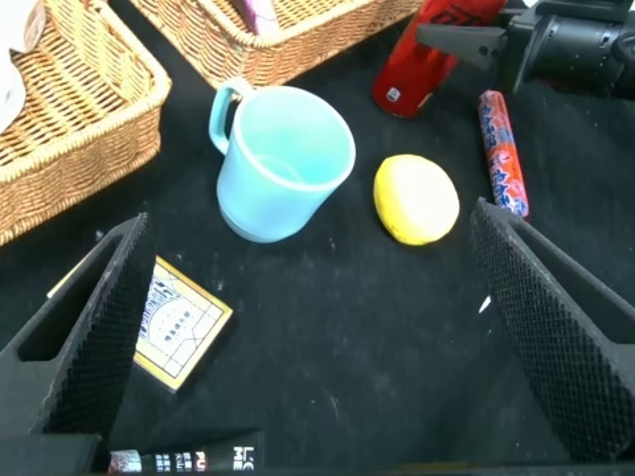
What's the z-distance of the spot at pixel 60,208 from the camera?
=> 27.6 centimetres from the camera.
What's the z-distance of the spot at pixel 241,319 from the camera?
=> 29.7 centimetres from the camera.
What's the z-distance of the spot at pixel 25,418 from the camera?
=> 6.0 centimetres from the camera.
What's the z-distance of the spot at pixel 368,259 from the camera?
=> 35.9 centimetres from the camera.
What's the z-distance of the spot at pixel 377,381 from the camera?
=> 31.3 centimetres from the camera.
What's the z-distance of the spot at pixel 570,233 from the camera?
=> 47.0 centimetres from the camera.
